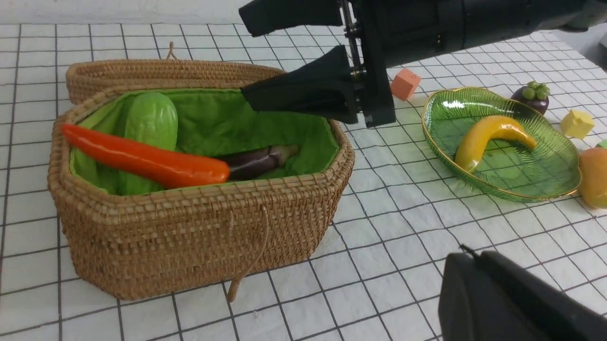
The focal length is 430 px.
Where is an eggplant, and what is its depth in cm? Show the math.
Position in the image: (532, 95)
Edges: (521, 87), (548, 102)
Size in pixels = sqrt((548 - 521)^2 + (102 - 87)^2) = 31 px
Real size: about 5.2 cm
Depth = focal length * real size / size in pixels = 430 * 5.2 / 31 = 72.1 cm
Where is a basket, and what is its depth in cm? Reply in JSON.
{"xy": [161, 243], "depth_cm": 35.4}
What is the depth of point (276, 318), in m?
0.423
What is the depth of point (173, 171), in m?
0.374
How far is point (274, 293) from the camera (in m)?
0.441
